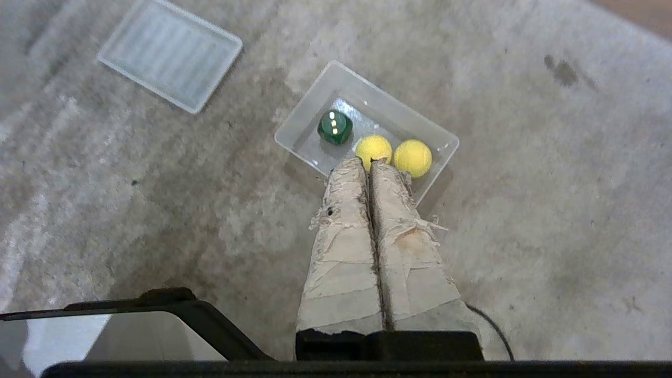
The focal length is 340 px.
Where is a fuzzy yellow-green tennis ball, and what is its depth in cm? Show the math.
Pixel: (411, 153)
Endpoints: (396, 148), (429, 166)
Size in pixels = sqrt((429 - 396)^2 + (166 - 148)^2) = 38 px
Physical size: about 6.4 cm
Depth = focal length * physical size / size in pixels = 340 * 6.4 / 38 = 57.3 cm
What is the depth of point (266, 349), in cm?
60.2
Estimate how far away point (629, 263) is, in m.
0.58
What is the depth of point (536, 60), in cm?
64.6
